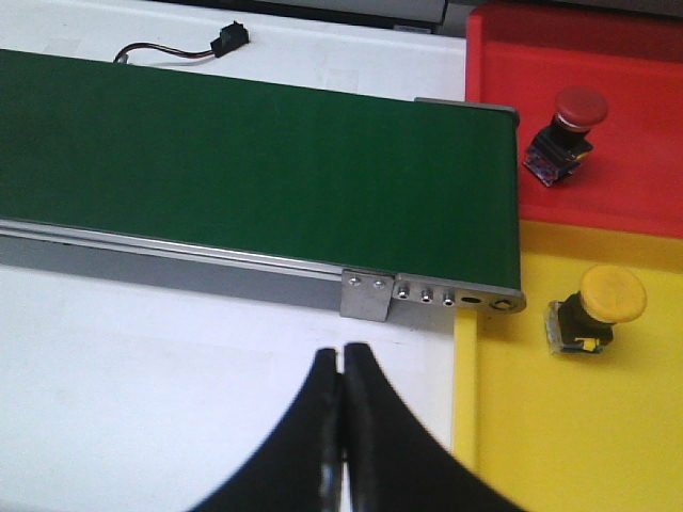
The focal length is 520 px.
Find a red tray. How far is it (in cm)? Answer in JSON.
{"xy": [527, 50], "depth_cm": 53.3}
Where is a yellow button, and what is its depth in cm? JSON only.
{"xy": [613, 293], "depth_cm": 31.1}
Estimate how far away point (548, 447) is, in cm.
33.3
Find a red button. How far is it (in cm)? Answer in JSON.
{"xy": [580, 104], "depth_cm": 38.7}
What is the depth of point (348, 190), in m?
0.355
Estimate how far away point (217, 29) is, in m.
0.553
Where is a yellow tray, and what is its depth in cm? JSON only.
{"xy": [566, 431], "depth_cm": 33.8}
